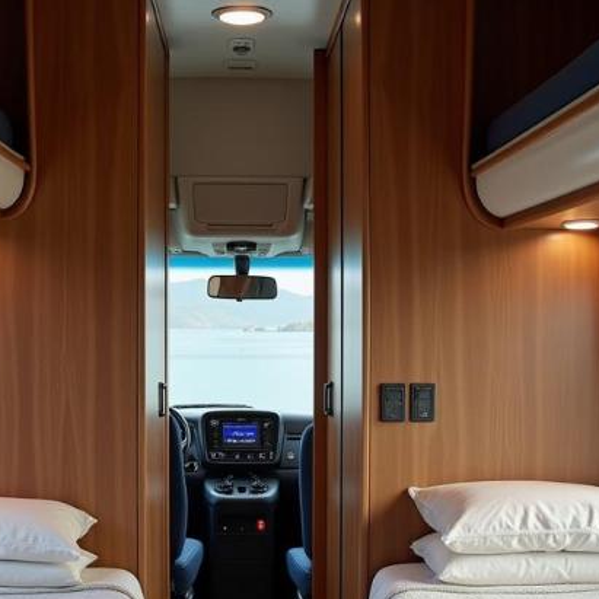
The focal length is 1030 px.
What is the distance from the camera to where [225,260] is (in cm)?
561

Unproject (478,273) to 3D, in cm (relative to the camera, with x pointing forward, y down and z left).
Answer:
(320, -8, -54)

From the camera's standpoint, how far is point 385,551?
3.07 meters

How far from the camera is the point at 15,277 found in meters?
3.10

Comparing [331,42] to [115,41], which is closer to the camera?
[115,41]

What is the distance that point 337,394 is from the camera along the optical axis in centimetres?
355

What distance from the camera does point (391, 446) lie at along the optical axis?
310 cm

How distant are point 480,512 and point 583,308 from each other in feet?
2.61

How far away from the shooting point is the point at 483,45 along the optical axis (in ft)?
11.0

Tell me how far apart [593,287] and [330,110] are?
3.86 ft

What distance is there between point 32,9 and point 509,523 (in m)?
2.04

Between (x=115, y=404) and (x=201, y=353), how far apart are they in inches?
98.9

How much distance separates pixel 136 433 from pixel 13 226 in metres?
0.73

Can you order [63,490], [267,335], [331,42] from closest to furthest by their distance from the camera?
1. [63,490]
2. [331,42]
3. [267,335]

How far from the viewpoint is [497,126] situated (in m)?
3.07

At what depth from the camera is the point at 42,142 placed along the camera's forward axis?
3126mm

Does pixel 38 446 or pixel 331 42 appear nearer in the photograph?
pixel 38 446

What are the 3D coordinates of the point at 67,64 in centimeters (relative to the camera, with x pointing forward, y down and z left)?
(315, -71, 70)

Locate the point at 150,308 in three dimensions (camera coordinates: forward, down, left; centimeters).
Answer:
(324, 3, 47)

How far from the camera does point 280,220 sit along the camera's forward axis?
15.2 feet

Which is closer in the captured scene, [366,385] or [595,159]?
[595,159]

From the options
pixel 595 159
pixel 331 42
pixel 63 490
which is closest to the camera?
pixel 595 159

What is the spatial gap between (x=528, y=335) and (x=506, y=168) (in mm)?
590
